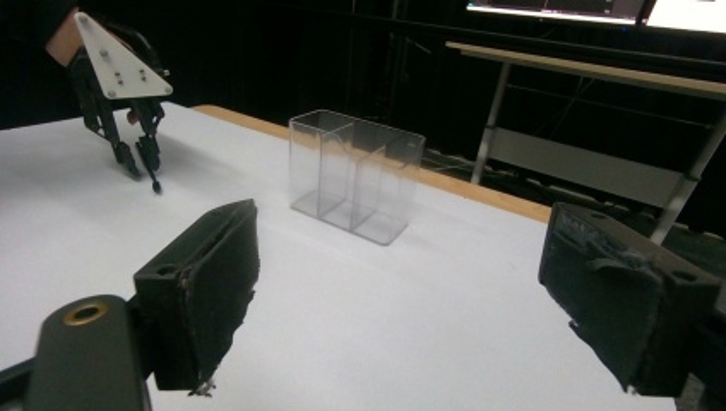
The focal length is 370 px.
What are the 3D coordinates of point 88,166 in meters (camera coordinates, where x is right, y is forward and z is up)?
(-0.339, 0.457, 0.047)

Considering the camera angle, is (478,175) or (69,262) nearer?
(69,262)

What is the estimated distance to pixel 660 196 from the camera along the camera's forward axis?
148.9 cm

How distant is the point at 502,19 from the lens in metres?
1.669

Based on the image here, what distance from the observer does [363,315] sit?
29.0 centimetres

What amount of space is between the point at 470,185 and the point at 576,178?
1309mm

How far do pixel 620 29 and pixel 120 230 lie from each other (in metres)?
1.883

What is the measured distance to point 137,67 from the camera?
1.192ft

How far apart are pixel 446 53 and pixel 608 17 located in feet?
2.506

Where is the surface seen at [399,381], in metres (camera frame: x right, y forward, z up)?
(0.025, 0.244, -0.116)

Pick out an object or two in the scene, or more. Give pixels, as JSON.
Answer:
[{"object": "clear plastic organiser", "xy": [355, 177]}]

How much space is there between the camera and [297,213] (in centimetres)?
41.3

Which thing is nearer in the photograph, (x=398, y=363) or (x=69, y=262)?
(x=398, y=363)

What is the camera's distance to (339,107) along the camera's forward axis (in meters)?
1.845

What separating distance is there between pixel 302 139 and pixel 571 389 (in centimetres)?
30.2

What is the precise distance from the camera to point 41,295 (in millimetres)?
276

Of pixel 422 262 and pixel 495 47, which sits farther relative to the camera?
pixel 495 47

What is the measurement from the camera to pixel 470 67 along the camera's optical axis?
195.7 centimetres
